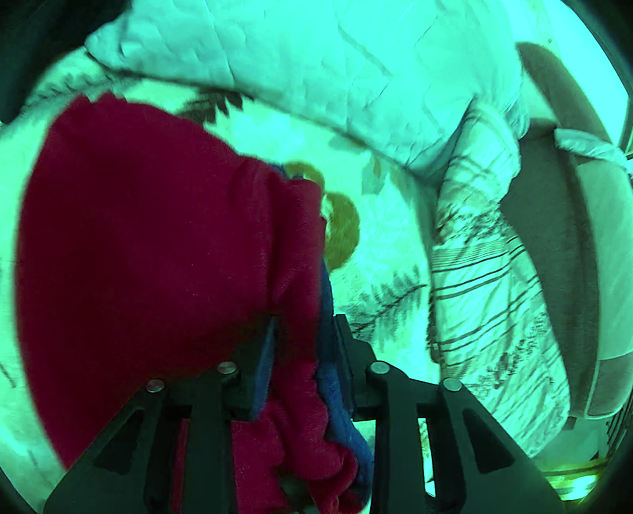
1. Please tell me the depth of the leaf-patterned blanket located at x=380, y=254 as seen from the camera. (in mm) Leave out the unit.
255
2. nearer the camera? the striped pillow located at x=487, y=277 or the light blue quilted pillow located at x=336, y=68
light blue quilted pillow
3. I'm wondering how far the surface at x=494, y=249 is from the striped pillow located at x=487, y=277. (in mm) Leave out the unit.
57
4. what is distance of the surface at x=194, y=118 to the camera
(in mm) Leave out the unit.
161
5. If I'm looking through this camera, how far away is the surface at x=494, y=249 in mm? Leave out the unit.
310
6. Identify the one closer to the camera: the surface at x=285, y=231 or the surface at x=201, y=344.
surface at x=201, y=344
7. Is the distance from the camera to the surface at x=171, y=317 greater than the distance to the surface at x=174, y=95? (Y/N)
N
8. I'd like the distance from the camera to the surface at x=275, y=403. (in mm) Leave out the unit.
107
